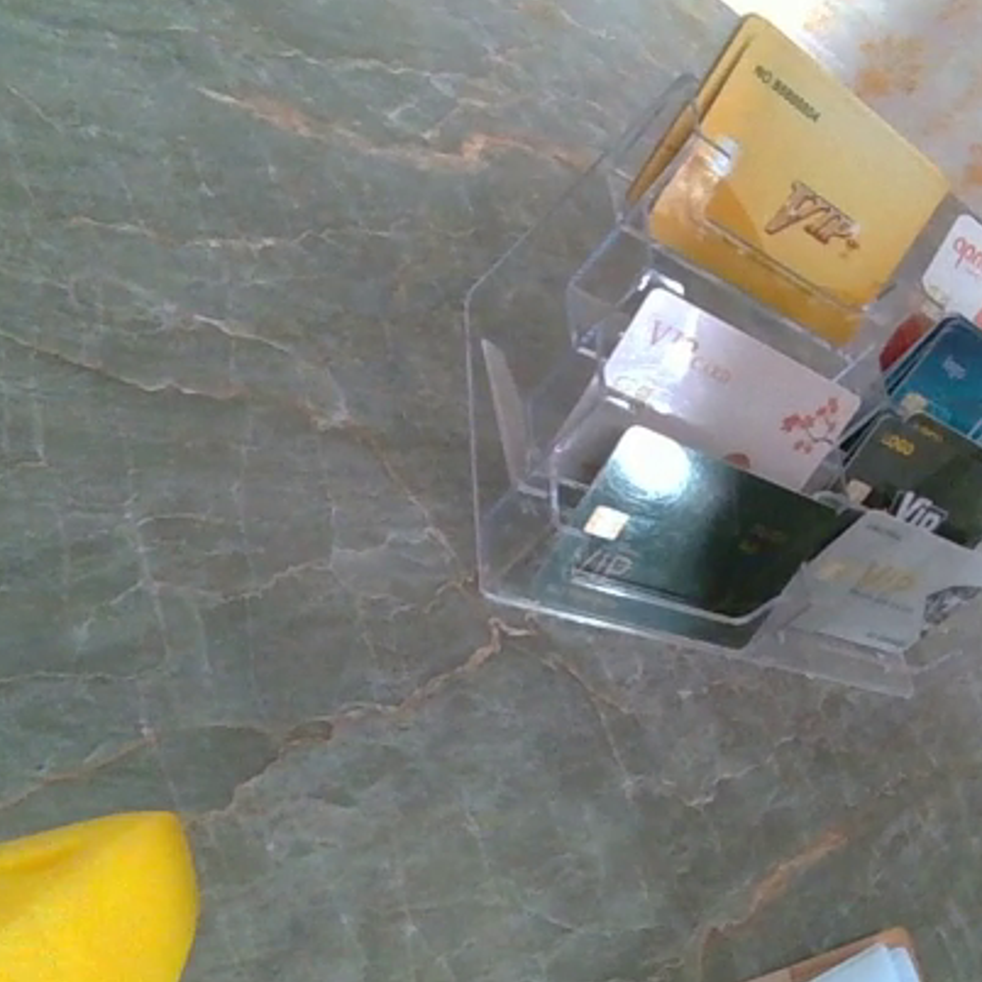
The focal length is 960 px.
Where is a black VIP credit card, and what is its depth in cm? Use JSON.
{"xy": [914, 467], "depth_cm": 30.9}
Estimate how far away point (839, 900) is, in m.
0.28
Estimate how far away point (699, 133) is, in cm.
23.7
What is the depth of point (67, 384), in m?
0.20
